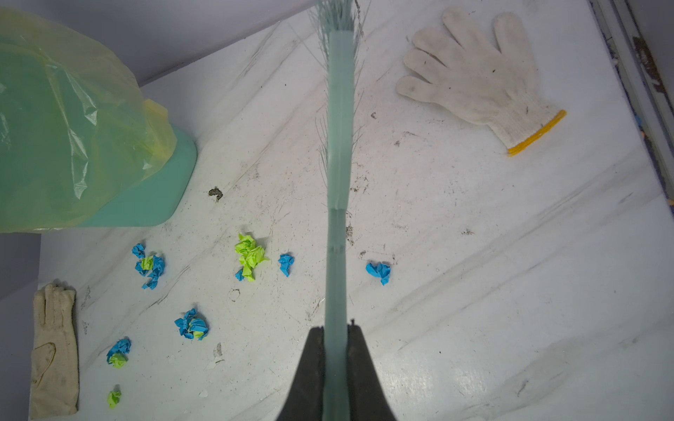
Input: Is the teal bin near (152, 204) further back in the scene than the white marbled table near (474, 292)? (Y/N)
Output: Y
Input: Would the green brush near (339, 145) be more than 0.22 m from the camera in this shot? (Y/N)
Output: N
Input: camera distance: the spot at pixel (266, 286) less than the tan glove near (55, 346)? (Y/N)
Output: Y
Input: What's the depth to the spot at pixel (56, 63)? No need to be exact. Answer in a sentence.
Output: The camera's distance to the spot at pixel (56, 63) comes out to 0.25 m.
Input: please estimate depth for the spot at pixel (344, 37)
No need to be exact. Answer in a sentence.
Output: The estimated depth of the spot at pixel (344, 37) from the camera is 0.09 m.
